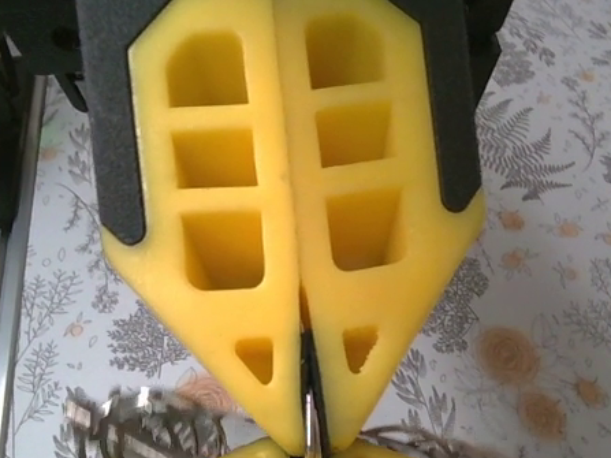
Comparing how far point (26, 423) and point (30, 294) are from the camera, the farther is point (30, 294).
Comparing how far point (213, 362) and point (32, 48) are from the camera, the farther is point (32, 48).
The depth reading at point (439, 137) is 7 cm.
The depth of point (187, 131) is 7 cm.
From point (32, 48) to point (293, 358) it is 8 cm.
